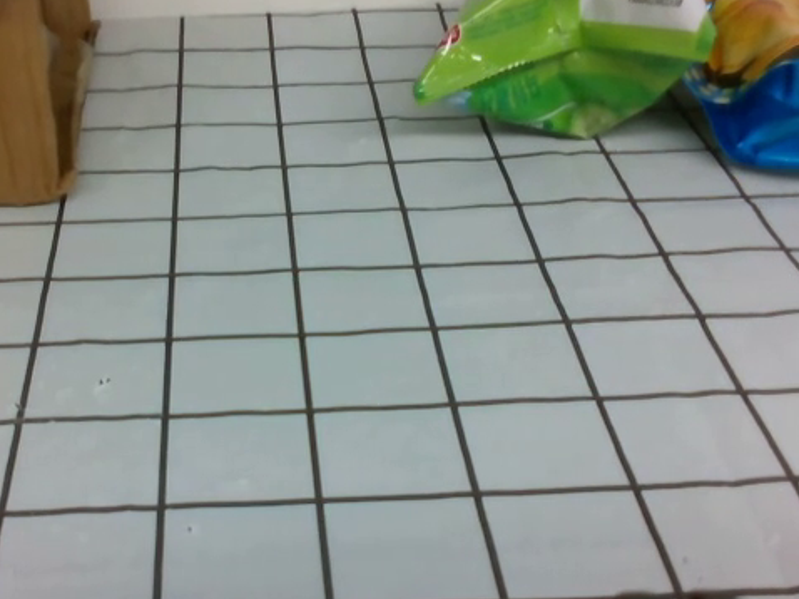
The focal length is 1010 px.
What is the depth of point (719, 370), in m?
0.349
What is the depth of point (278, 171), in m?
0.443
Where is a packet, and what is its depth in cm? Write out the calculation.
Position in the image: (565, 54)
Edge pixels: (435, 54), (707, 54)
Span in the image = 707 − 435 = 272 px
Physical span ≈ 10.5 cm
Distance from the camera = focal length × physical span / span in the image = 1010 × 10.5 / 272 = 39.0 cm
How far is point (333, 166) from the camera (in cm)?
44.7
